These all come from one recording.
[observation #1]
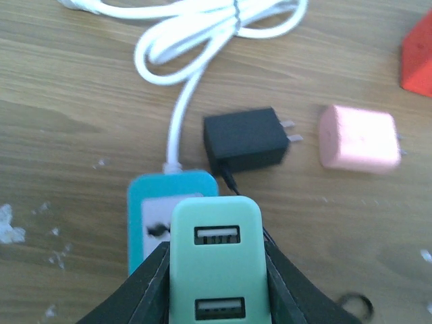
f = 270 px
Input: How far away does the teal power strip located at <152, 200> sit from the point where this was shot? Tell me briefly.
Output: 14.1 cm, roughly.
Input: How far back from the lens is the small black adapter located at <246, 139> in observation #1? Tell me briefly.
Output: Roughly 16.1 cm.
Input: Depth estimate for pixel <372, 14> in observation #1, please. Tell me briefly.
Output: 26.2 cm.
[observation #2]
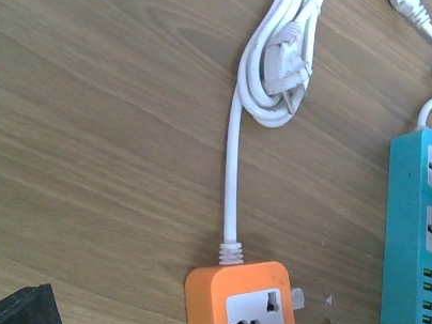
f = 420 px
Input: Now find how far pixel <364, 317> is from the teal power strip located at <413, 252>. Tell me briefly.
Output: About 5.6 cm apart.
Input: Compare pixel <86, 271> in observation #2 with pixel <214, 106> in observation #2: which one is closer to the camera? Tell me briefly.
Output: Going with pixel <86, 271> in observation #2.
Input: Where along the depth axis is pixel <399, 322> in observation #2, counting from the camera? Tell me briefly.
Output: Somewhere near 27.6 cm.
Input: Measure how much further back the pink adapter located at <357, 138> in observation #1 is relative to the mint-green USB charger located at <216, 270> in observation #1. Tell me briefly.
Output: Approximately 10.1 cm.
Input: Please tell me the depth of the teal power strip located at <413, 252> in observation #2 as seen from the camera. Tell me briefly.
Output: 28.5 cm from the camera.
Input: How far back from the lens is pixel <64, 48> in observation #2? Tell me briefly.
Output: It's roughly 23.4 cm from the lens.
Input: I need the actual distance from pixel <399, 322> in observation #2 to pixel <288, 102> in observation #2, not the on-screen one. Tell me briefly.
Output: Looks like 16.7 cm.
